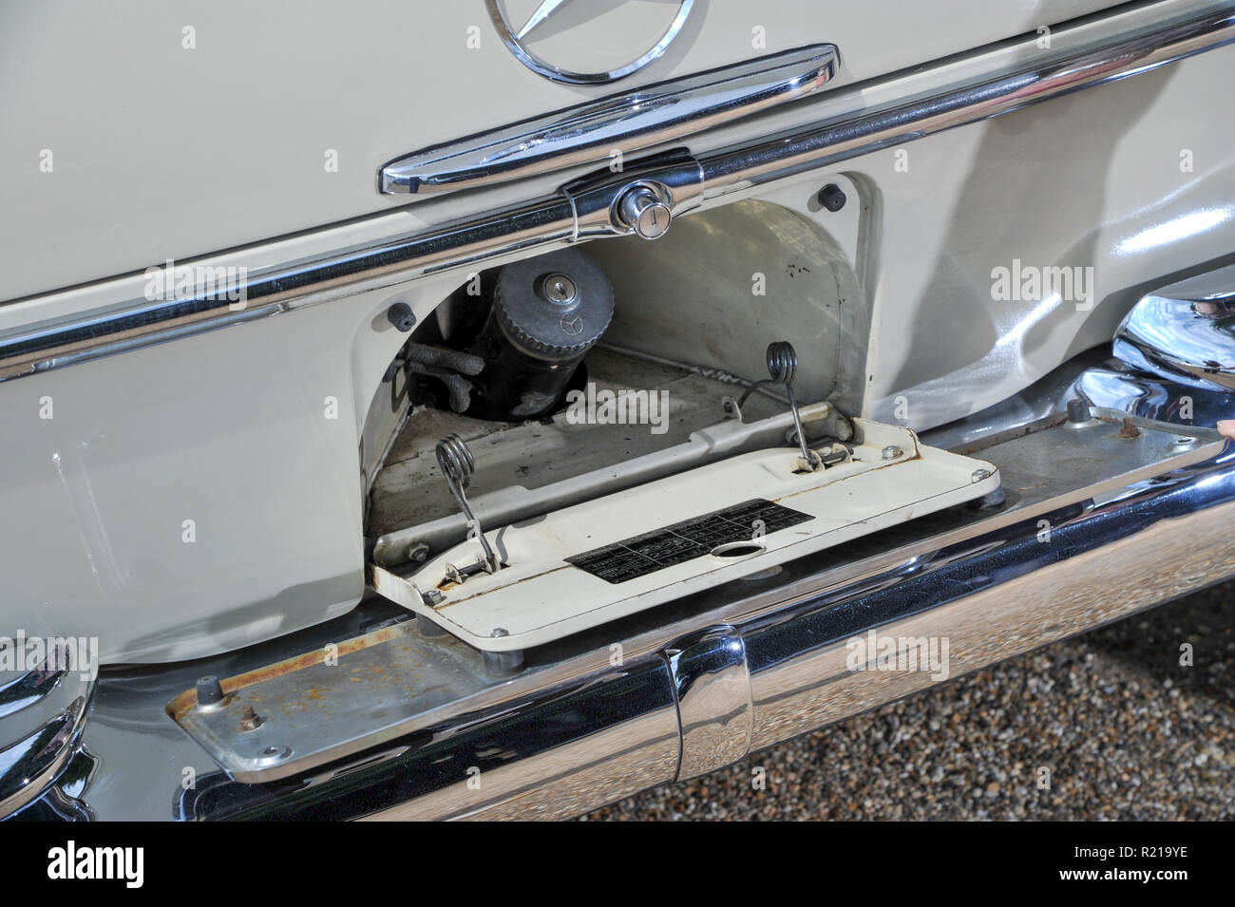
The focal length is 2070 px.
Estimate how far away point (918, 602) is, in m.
1.18
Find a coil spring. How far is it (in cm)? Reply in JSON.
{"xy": [458, 481], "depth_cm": 121.8}
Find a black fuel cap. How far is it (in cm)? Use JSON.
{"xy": [554, 305], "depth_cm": 125.5}
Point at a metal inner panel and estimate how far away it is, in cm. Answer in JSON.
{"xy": [642, 640], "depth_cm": 112.9}
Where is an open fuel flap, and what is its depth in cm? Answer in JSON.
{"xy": [677, 535], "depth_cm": 120.3}
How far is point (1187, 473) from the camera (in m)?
1.25
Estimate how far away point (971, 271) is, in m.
1.28
